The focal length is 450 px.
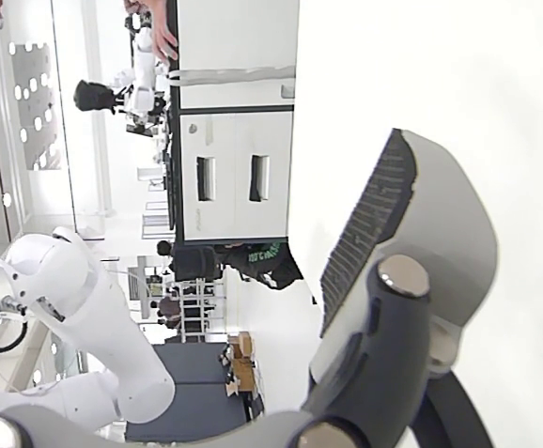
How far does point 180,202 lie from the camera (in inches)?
44.34

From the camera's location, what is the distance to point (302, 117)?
0.751 meters

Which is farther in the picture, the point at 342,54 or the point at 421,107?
the point at 342,54

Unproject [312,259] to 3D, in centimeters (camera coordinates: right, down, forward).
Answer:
(5.5, 5.8, 74.4)

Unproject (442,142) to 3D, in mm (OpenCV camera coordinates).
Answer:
(136, -65, 393)

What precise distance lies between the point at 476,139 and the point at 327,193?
12.87 inches

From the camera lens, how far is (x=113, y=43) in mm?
6566

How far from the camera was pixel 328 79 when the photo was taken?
63.0cm

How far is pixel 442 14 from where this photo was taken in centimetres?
36.9

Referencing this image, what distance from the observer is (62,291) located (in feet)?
1.756

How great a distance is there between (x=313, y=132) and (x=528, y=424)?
465 mm

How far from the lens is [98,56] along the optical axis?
6.617 meters

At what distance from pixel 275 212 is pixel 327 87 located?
58.0 centimetres

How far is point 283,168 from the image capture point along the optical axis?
1.124 m

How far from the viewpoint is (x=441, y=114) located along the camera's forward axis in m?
0.392

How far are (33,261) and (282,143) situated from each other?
2.258 ft

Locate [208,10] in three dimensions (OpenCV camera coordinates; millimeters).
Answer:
(-132, -441, 891)

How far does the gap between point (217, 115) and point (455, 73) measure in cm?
71.5

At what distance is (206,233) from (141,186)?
6.064 metres
